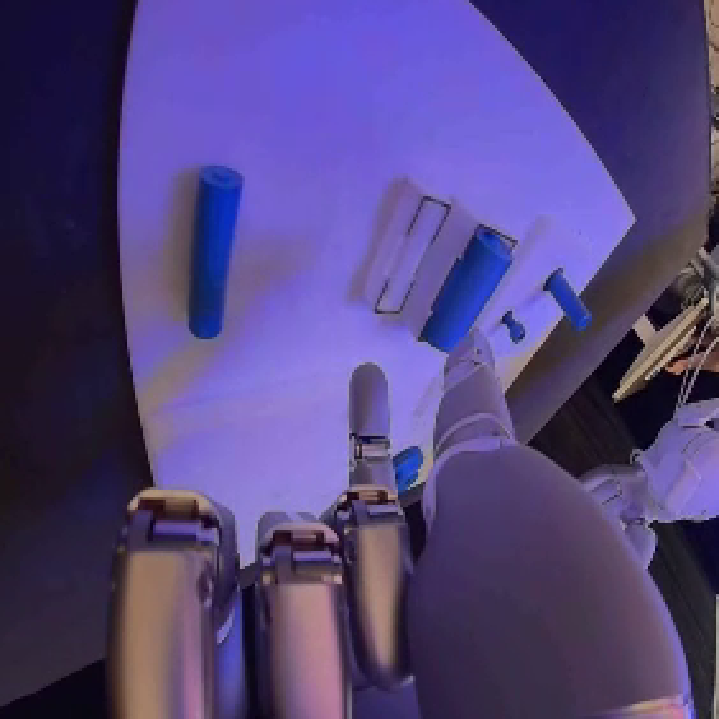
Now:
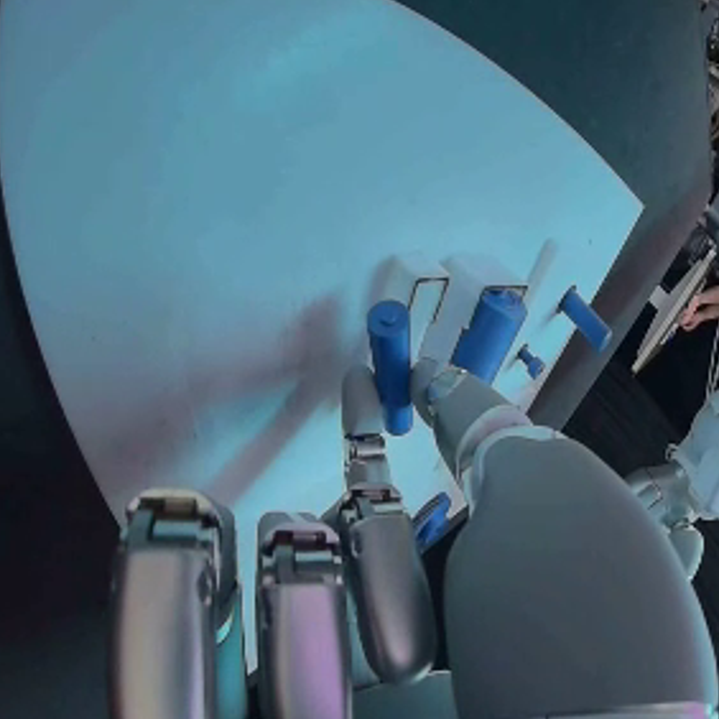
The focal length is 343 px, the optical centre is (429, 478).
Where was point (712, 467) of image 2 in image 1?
[669, 468]
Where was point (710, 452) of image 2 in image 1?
[669, 455]
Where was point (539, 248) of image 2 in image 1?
[532, 219]
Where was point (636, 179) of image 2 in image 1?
[631, 191]
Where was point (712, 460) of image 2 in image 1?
[670, 462]
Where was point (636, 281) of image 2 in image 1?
[623, 295]
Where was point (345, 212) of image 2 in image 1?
[378, 125]
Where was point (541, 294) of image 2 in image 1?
[531, 263]
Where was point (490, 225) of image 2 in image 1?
[492, 181]
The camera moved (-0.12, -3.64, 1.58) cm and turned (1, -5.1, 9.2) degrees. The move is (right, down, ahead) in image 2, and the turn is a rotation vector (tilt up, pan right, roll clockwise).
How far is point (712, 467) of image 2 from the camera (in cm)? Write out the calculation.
Same point in image 1: (669, 468)
Lens distortion: too large to triangulate
Depth by eye ≈ 28.2 cm
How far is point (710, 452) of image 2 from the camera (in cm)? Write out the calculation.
Same point in image 1: (669, 455)
Lens distortion: too large to triangulate
Depth by eye ≈ 28.8 cm
